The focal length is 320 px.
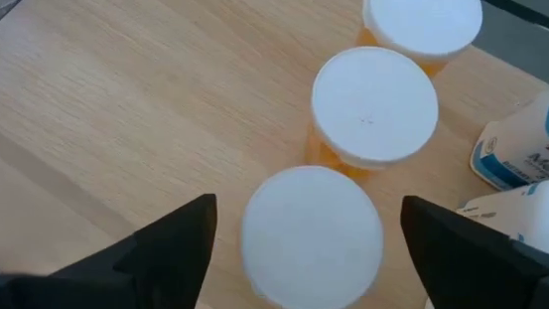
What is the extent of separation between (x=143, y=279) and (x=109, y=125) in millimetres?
143

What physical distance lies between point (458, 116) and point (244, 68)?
0.418 feet

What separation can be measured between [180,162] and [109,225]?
181 mm

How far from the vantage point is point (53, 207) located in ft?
1.022

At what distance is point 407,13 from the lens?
0.124 m

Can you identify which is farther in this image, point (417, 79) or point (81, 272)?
point (417, 79)

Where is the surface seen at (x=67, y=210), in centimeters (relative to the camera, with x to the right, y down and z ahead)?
(-19.9, 5.3, 31.1)

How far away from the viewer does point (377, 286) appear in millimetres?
157

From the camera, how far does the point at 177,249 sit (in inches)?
2.94

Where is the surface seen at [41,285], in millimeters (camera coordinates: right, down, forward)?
(-27, 15, 37)

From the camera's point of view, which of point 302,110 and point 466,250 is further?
point 302,110

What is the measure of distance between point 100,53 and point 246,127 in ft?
0.327

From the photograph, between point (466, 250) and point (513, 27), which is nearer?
point (466, 250)

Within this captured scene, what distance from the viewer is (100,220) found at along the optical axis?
0.309m

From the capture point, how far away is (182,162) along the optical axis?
175mm

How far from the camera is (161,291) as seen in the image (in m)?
0.068

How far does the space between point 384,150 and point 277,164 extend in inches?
2.96

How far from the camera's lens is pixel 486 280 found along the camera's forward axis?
0.225 feet

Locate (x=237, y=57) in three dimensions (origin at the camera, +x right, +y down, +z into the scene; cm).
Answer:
(-2.2, -5.8, 19.5)

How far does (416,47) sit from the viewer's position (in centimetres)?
12.0

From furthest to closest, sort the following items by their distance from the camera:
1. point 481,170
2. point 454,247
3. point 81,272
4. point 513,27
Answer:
1. point 513,27
2. point 481,170
3. point 454,247
4. point 81,272

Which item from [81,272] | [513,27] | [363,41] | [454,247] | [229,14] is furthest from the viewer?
[513,27]
